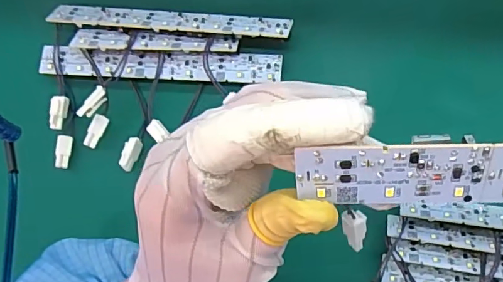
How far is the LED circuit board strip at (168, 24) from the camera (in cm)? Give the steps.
Endpoints: (50, 13), (291, 29)
True span ≈ 18.6 cm
Apparent span = √((291 − 50)² + (29 − 13)²) = 242 px
Focal length ≈ 450 px
Depth = focal length × true span / apparent span = 450 × 18.6 / 242 = 34.6 cm
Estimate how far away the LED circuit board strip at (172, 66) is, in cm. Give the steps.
Endpoints: (40, 60), (282, 69)
True span ≈ 18.8 cm
Apparent span = √((282 − 40)² + (69 − 60)²) = 242 px
Depth = focal length × true span / apparent span = 450 × 18.8 / 242 = 35.0 cm
